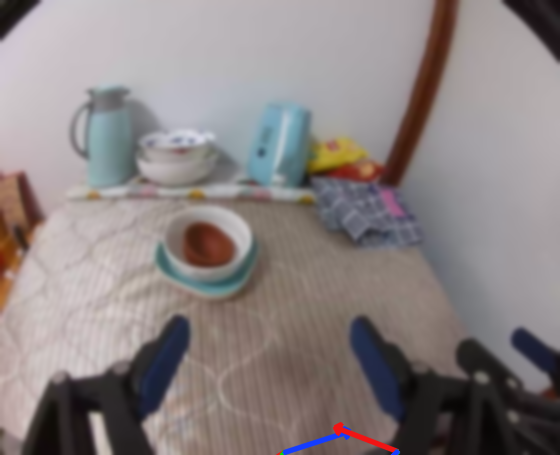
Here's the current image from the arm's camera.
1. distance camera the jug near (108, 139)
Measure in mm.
I'd say 407 millimetres.
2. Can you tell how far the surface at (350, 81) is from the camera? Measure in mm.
The surface at (350, 81) sits about 582 millimetres away.
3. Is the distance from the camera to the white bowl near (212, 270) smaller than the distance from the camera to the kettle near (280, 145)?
Yes
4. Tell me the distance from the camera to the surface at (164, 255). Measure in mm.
About 310 millimetres from the camera.
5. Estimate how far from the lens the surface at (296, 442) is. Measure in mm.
Depth: 189 millimetres.
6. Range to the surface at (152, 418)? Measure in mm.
That's 173 millimetres.
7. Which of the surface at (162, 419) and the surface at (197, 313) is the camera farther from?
The surface at (197, 313) is farther.
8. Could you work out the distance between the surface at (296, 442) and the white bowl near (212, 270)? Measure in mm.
Somewhere around 233 millimetres.
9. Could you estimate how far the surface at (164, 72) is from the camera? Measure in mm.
The surface at (164, 72) sits about 458 millimetres away.
